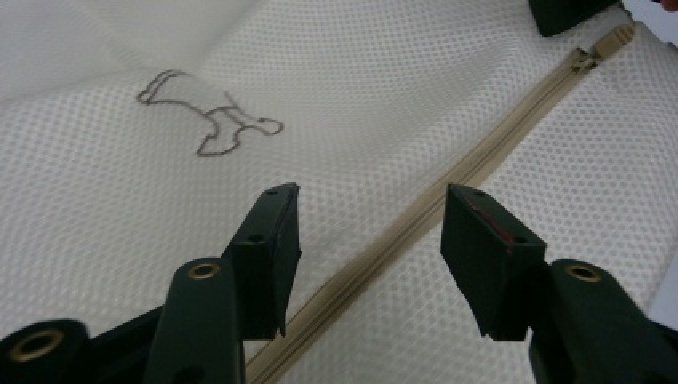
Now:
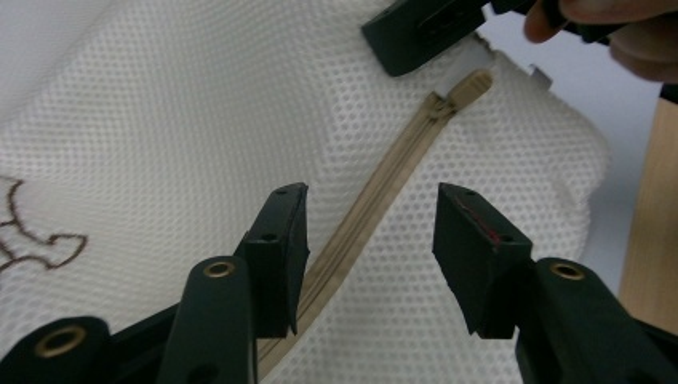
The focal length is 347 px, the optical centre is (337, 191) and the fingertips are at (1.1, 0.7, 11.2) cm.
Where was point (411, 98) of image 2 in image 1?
[559, 51]
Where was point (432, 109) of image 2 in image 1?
[575, 61]
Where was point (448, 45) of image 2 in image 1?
[597, 11]
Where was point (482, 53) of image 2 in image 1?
[624, 17]
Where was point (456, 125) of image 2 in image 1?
[598, 74]
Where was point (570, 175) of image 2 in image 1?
out of view
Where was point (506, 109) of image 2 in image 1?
[643, 62]
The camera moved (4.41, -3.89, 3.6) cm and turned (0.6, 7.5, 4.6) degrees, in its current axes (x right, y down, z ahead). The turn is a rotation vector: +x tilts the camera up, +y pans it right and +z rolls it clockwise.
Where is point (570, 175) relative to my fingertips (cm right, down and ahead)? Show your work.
Same point in image 1: out of view, so can't triangulate
Depth by eye: about 15.1 cm
Right of the camera = (x - centre x) * depth / focal length = (570 - 337) * 15.1 / 347 = 10.1 cm
Down from the camera = (y - centre y) * depth / focal length = (175 - 191) * 15.1 / 347 = -0.7 cm
Offset = (right, down, depth) - fingertips = (10.1, -0.7, 15.1) - (1.1, 0.7, 11.2) = (9.0, -1.4, 3.9) cm
Is that point where the fingertips would close? no
